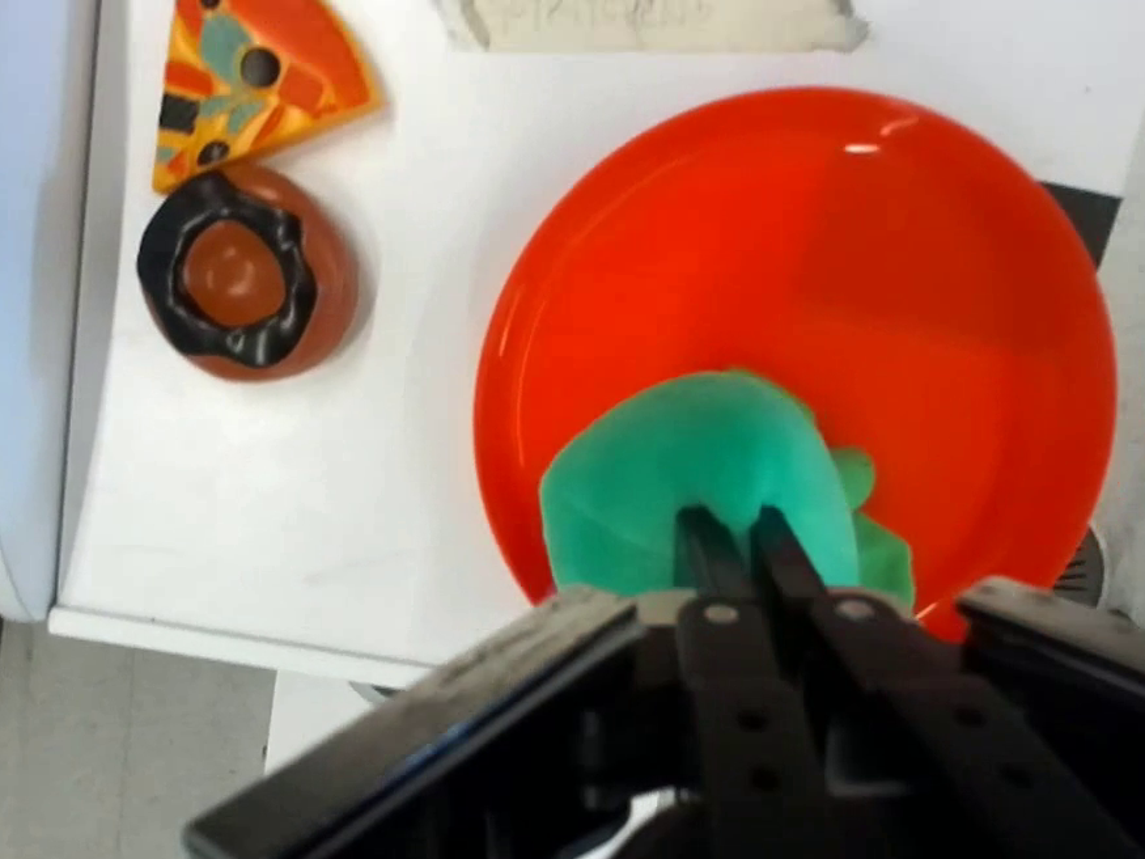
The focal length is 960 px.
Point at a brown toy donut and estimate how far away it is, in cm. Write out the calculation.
Pixel: (244, 259)
Edge pixels: (178, 187), (312, 365)
Size in pixels = √((312 - 178)² + (365 - 187)²) = 223 px
Real size ≈ 5.8 cm
Depth = focal length × real size / size in pixels = 960 × 5.8 / 223 = 25.0 cm
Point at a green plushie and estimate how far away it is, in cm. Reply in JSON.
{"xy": [709, 443], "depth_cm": 16.7}
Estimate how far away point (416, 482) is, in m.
0.299
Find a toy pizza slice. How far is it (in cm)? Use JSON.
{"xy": [267, 73], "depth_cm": 25.7}
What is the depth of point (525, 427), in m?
0.290
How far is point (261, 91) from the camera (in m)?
0.258
